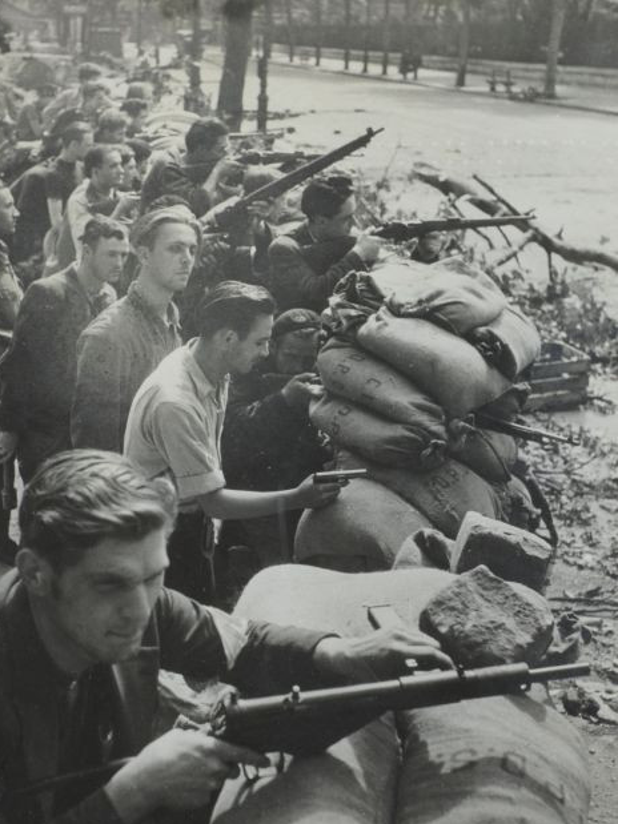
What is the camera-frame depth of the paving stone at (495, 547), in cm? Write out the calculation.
Opposite edges: (454, 541), (552, 565)
True size parallel to the image plane ≈ 31.0 cm
Apparent size = sqrt((552 - 454)^2 + (565 - 541)^2) = 101 px
Focal length ≈ 1090 px
Distance = focal length * true size / apparent size = 1090 * 31.0 / 101 = 334.6 cm
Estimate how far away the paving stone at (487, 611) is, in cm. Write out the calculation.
Opposite edges: (419, 618), (553, 617)
True size parallel to the image plane ≈ 33.8 cm
Apparent size = sqrt((553 - 419)^2 + (618 - 617)^2) = 134 px
Distance = focal length * true size / apparent size = 1090 * 33.8 / 134 = 274.9 cm
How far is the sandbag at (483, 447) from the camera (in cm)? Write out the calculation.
Opposite edges: (447, 433), (517, 457)
True size parallel to the image plane ≈ 32.0 cm
Apparent size = sqrt((517 - 447)^2 + (457 - 433)^2) = 74 px
Distance = focal length * true size / apparent size = 1090 * 32.0 / 74 = 471.4 cm
